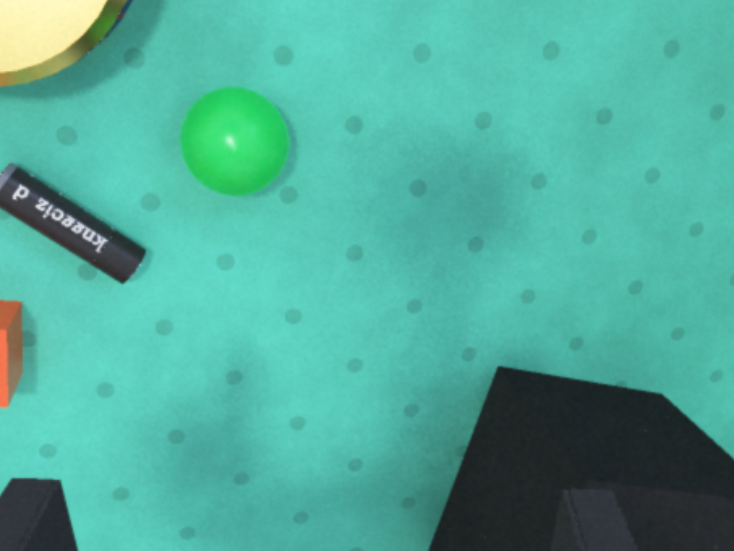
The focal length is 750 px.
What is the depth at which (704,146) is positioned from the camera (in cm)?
29.3

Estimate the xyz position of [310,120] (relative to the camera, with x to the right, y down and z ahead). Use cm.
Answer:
(-1.9, -5.3, 25.8)

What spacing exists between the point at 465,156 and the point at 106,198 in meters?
0.13

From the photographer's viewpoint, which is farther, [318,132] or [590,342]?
[590,342]

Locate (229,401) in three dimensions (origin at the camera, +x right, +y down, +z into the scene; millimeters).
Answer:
(-53, 49, 291)

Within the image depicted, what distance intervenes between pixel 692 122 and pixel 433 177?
10.4 centimetres

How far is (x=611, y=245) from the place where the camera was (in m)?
0.30

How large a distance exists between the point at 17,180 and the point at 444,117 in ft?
0.47

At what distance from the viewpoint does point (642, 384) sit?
1.083 feet

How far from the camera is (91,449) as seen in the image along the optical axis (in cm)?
28.6

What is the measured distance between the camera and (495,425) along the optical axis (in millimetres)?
302

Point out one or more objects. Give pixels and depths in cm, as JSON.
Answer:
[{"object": "box", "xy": [595, 448], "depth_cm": 26.3}, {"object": "battery", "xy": [65, 222], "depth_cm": 24.0}, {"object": "ball", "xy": [234, 141], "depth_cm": 22.2}]

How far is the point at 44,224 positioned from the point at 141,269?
0.124ft

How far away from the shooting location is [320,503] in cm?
31.8

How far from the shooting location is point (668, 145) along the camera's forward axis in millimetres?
289

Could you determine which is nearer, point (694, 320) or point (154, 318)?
point (154, 318)

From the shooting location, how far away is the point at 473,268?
0.957 feet
